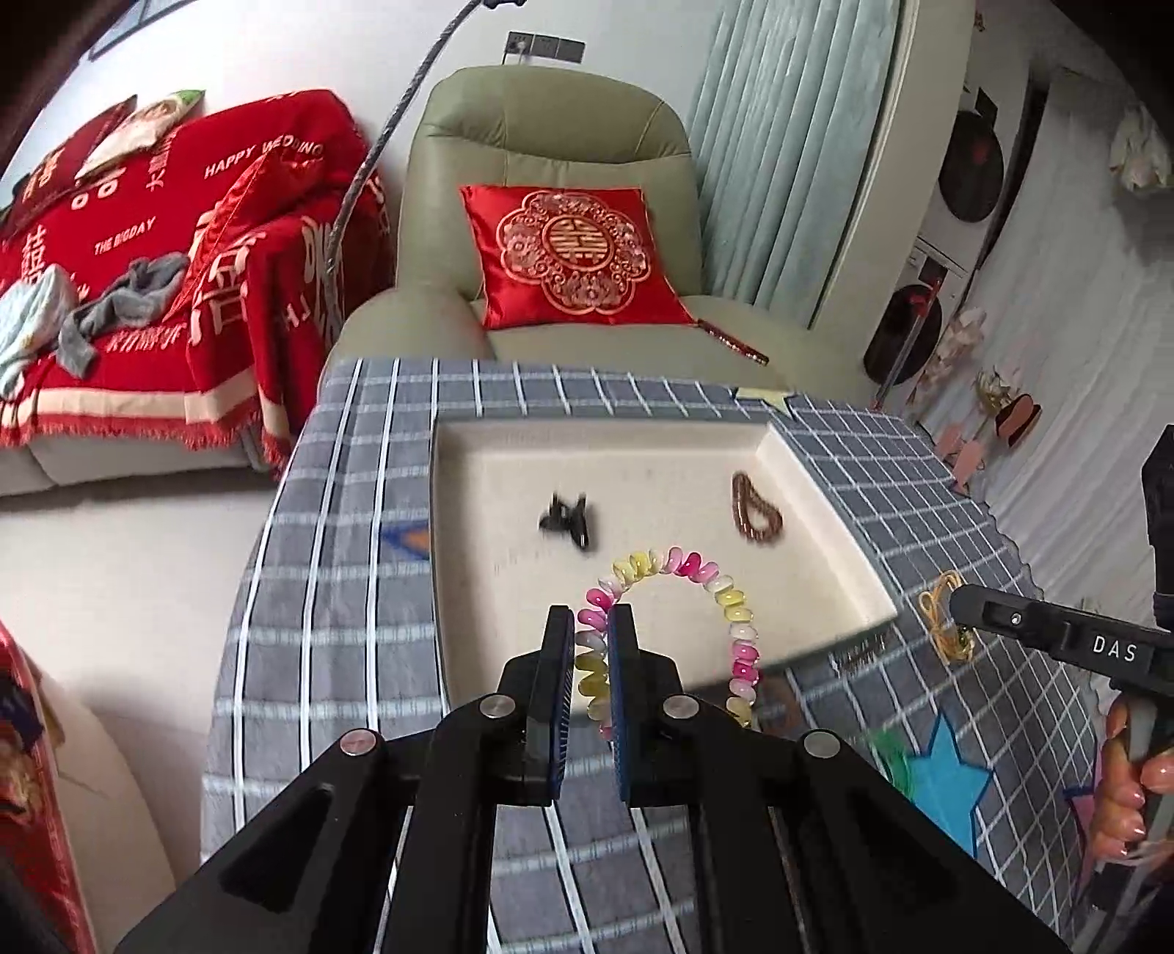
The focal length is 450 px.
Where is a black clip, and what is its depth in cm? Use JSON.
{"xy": [564, 518], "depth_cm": 28.7}
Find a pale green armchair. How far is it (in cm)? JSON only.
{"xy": [495, 124], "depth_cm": 75.7}
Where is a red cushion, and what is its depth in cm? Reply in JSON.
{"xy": [560, 256], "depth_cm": 75.9}
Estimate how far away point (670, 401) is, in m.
0.445
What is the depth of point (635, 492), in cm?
33.0
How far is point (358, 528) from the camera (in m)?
0.263
